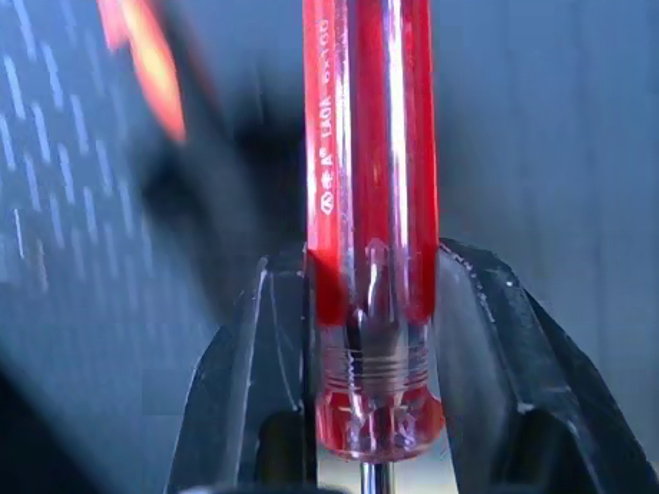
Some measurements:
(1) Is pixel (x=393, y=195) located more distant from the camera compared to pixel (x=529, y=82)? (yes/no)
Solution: No.
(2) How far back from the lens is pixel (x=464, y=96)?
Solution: It's 0.216 m away.
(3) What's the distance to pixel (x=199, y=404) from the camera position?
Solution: I'd estimate 0.066 m.
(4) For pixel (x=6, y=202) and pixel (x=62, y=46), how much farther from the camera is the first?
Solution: That's about 0.063 m.
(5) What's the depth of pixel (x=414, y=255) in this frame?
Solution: Depth: 0.099 m.
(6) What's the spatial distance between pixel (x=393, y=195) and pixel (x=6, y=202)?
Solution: 0.281 m or so.
